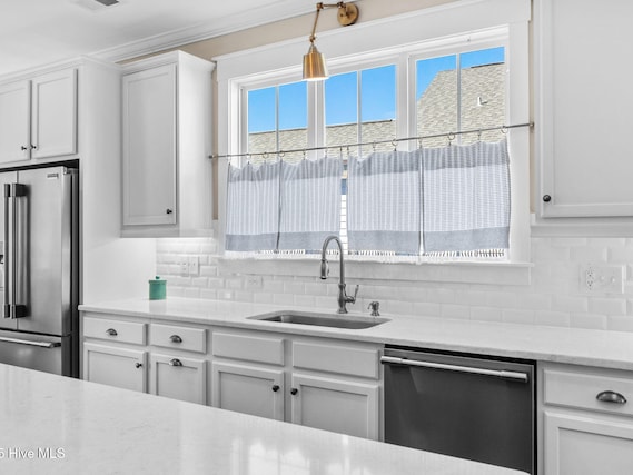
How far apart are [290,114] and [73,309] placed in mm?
1884

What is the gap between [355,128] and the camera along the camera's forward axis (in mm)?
3239

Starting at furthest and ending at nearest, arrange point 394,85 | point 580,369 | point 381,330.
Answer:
point 394,85 > point 381,330 > point 580,369

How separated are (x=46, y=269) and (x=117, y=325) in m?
0.66

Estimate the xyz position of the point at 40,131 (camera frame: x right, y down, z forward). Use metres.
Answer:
(-1.89, -0.72, 3.71)

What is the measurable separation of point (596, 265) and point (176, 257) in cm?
275

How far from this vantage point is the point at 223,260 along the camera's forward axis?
3.70 meters

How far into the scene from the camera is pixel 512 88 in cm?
272

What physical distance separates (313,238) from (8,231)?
2033mm

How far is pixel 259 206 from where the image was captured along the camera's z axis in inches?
138

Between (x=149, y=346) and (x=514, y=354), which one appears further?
(x=149, y=346)

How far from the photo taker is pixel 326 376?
8.22ft

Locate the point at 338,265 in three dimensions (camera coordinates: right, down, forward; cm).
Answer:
(13, 17, 325)

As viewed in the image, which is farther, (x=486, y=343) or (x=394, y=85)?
(x=394, y=85)

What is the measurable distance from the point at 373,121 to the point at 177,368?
180cm

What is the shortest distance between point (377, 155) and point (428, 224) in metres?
0.50

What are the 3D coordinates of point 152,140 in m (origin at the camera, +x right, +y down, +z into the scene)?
(-1.09, -0.65, 3.62)

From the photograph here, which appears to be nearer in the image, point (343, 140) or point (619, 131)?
point (619, 131)

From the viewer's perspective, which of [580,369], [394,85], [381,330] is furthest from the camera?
[394,85]

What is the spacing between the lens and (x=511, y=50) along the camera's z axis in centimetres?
272

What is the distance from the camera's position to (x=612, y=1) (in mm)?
2158

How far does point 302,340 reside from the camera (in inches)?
102

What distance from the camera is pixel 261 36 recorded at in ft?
11.7
